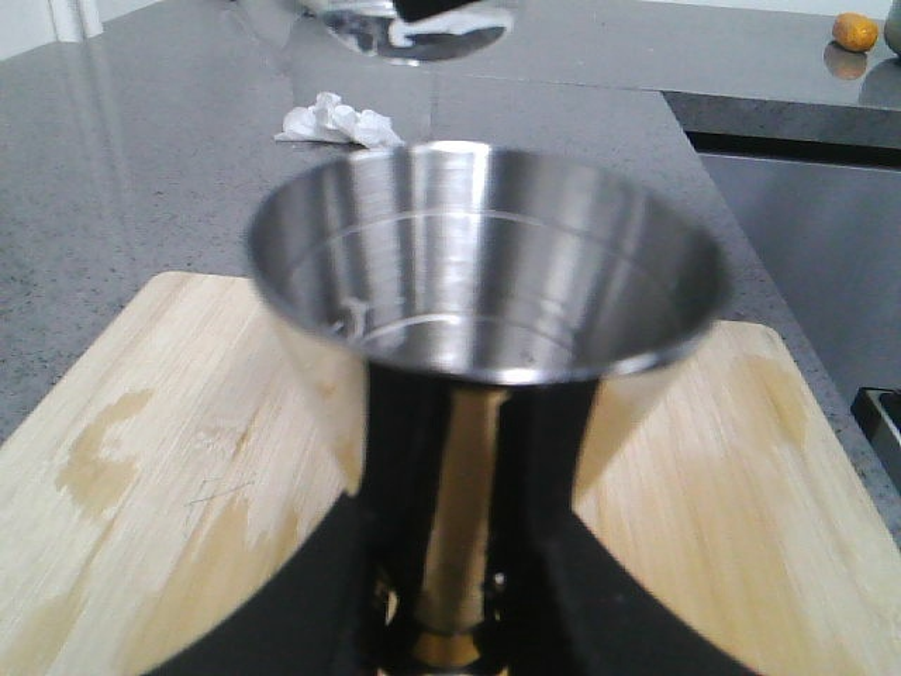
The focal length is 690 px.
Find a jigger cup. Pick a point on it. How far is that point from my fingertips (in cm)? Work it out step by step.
Where the fingertips would meet: at (448, 507), depth ≈ 11.6 cm
Jigger cup: at (473, 285), depth ≈ 9.2 cm
Forward = object depth - fingertip depth = 9.2 - 11.6 = -2.4 cm
Right of the fingertips ≈ 0.3 cm
Down from the fingertips ≈ -3.6 cm
Total distance = √(forward² + right² + down²) = √((-2.4)² + 0.3² + (-3.6)²) = 4.3 cm
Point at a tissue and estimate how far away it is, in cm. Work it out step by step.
Position in the image: (330, 120)
Opposite edges: (287, 114), (390, 124)
Span in pixels = √((390 - 287)² + (124 - 114)²) = 103 px
True span ≈ 7.8 cm
Distance from the camera = focal length × true span / span in pixels = 690 × 7.8 / 103 = 52.3 cm
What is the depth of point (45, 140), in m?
0.488
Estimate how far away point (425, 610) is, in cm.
8.0
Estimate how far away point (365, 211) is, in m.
0.086
